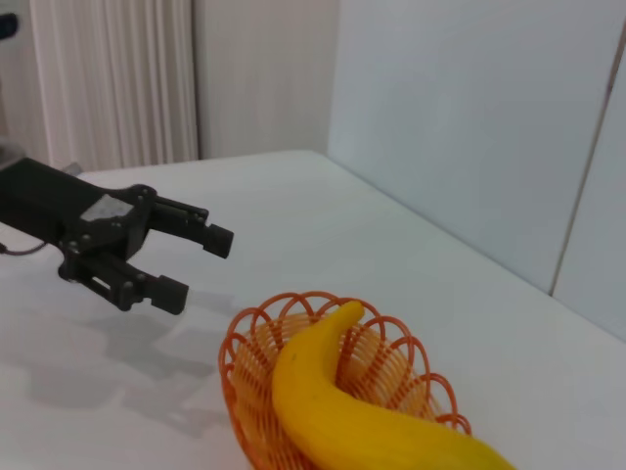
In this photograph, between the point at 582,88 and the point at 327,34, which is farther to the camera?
the point at 327,34

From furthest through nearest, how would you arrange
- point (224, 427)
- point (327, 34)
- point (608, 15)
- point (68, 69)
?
point (68, 69)
point (327, 34)
point (608, 15)
point (224, 427)

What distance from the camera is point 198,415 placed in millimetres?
352

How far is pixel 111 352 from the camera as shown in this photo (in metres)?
0.401

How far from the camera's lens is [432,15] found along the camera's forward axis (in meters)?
0.603

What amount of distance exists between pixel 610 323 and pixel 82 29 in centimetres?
122.9

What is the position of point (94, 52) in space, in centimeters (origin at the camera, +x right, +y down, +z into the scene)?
(-50.1, -40.9, 133.2)

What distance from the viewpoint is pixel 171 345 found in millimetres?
411

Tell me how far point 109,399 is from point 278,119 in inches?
36.03

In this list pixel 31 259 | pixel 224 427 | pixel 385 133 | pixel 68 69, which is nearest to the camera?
pixel 224 427

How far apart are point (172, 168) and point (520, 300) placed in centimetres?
43.9

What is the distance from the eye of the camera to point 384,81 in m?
0.691

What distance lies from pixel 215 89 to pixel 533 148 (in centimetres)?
114.1

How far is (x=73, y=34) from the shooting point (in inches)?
51.01

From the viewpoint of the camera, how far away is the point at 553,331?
1.488 ft

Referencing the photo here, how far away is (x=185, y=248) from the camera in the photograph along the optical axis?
0.541m

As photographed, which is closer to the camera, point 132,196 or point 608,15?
point 132,196

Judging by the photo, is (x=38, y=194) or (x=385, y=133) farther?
(x=385, y=133)

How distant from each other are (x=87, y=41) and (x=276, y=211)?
92.2 centimetres

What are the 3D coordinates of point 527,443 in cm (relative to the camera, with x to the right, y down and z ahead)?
(12.1, 12.0, 34.7)

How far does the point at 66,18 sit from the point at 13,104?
0.300 meters

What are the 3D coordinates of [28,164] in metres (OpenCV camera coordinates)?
(-0.177, -0.043, 0.365)

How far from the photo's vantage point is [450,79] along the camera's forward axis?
59.3 cm
